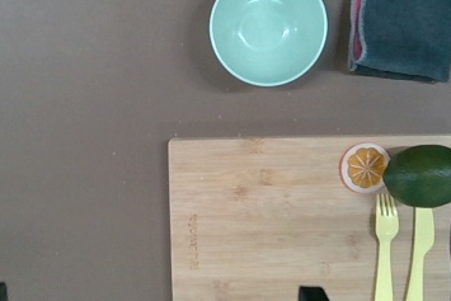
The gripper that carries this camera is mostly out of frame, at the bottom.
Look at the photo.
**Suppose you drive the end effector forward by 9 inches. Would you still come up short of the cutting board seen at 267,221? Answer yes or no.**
yes

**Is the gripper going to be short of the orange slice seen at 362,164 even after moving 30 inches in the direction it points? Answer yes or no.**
no

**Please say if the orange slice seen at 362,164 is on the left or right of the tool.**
right

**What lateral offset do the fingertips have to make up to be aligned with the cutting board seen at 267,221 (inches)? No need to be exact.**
right 4 inches

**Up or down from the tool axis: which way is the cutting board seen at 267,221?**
down

